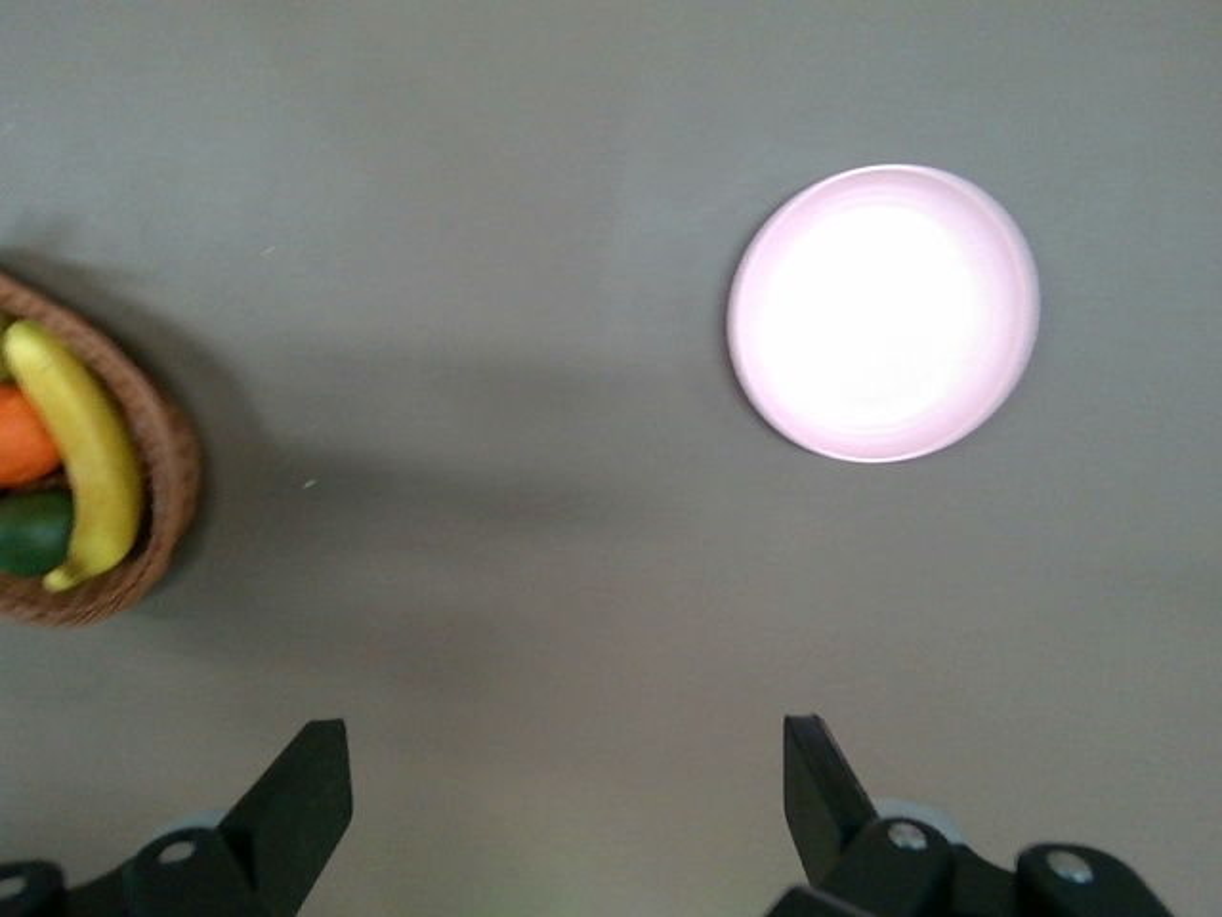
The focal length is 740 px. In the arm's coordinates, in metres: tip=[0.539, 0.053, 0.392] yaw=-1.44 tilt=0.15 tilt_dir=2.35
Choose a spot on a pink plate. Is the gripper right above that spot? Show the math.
Pink plate: at (884, 297)
Spot straight below the gripper: (660, 430)
Gap right in the image ≈ 0.157 m
Gap up in the image ≈ 0.095 m
Image right, in the arm's axes = (cos(yaw), sin(yaw)) = (cos(-1.44), sin(-1.44)) = (0.130, -0.991)
Image up, in the arm's axes = (-sin(yaw), cos(yaw)) = (0.991, 0.130)
Move = gap right × image right + gap up × image up = 0.157 × (0.130, -0.991) + 0.095 × (0.991, 0.130) = (0.115, -0.143) m
Target = tip + move = (0.539, 0.053) + (0.115, -0.143) = (0.654, -0.090) m
Length of the move = √(0.115² + (-0.143)²) = 0.184 m
Lined up (within 0.02 m)? 0.184 ≥ 0.02, so no
